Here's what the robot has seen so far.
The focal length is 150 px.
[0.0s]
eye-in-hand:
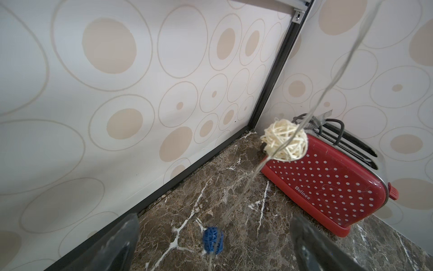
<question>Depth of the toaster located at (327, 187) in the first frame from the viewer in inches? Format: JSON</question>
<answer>{"answer_in": 14.8}</answer>
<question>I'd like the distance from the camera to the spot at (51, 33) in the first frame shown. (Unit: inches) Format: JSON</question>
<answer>{"answer_in": 5.5}</answer>
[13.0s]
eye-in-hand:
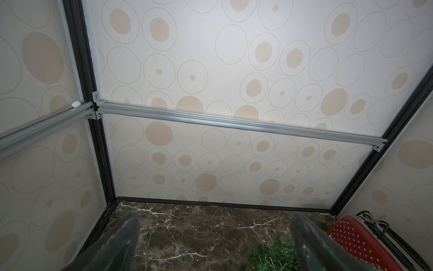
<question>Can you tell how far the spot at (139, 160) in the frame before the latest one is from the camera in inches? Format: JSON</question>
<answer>{"answer_in": 12.8}</answer>
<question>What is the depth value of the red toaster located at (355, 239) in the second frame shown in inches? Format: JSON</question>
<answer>{"answer_in": 21.6}</answer>
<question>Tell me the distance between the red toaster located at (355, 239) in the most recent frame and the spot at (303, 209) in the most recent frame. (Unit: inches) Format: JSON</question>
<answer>{"answer_in": 11.8}</answer>
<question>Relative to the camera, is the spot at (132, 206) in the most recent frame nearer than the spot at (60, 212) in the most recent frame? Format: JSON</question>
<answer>{"answer": false}</answer>
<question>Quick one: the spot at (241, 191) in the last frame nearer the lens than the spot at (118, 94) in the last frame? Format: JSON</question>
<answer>{"answer": false}</answer>
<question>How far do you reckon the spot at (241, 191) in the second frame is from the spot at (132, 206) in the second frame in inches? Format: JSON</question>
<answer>{"answer_in": 20.5}</answer>
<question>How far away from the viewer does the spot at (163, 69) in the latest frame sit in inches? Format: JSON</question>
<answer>{"answer_in": 19.9}</answer>
